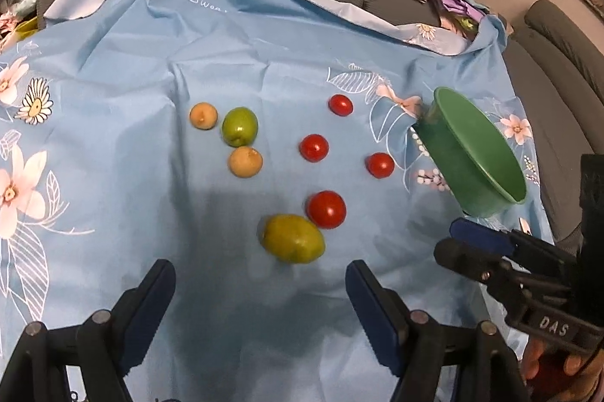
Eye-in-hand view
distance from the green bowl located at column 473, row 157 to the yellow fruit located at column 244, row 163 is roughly 24.2 cm
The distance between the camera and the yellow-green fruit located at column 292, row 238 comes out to 17.4 cm.
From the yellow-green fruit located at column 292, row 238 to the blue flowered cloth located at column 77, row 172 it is 18.3 cm.
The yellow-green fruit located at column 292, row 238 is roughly 4.3 cm across.
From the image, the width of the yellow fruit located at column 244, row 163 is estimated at 2.7 cm.
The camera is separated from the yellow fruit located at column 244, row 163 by 21.1 cm.
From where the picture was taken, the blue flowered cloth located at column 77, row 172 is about 18.2 cm away.
